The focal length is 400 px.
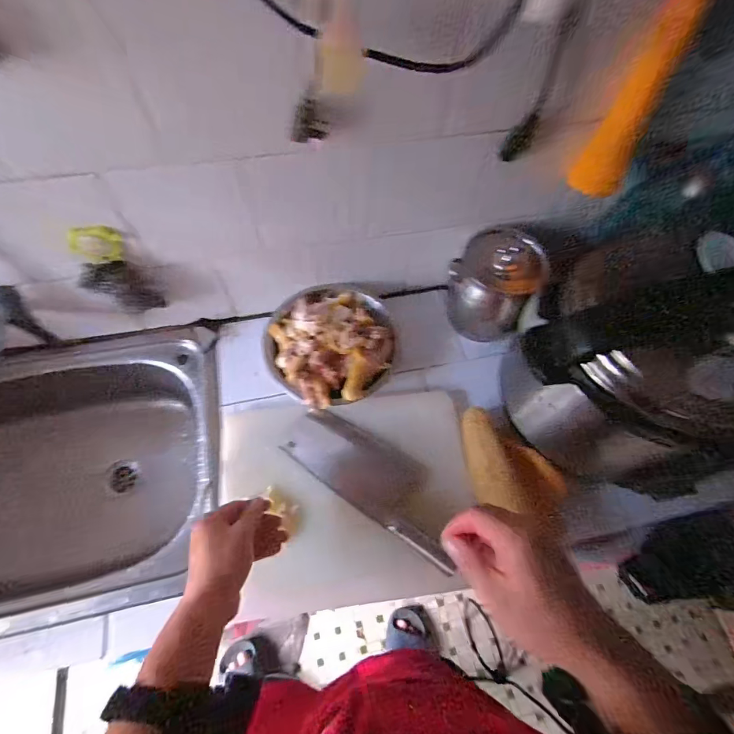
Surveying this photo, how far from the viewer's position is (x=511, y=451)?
1.954 feet

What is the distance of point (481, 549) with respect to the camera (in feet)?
1.051

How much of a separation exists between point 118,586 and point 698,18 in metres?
0.908

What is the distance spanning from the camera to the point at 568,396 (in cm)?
56.2

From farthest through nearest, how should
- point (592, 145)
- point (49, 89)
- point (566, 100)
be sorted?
point (592, 145), point (566, 100), point (49, 89)

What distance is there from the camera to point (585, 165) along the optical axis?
20.98 inches

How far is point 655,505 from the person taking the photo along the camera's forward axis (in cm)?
52.5

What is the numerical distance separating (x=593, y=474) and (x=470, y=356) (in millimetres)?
263

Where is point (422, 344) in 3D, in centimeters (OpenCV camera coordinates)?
(10.7, -4.4, 76.5)

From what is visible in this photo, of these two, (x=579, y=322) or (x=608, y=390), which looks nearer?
(x=608, y=390)

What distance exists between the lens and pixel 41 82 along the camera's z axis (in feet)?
1.122

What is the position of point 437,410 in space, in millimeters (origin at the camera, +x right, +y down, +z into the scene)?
(113, 69, 640)

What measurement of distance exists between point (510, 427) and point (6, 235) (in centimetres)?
71.1

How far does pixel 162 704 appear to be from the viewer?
29.8 centimetres

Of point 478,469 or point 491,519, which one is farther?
point 478,469

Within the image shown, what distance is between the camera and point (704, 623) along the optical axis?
0.511 m

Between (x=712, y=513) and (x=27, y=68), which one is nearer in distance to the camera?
(x=27, y=68)

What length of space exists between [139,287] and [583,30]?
590 mm

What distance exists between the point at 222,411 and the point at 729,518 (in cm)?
66.4

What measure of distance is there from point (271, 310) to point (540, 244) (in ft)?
1.466

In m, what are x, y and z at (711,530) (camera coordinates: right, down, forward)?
(0.412, 0.196, 0.475)

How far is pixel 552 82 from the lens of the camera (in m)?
0.430

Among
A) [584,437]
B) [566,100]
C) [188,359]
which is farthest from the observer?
[188,359]
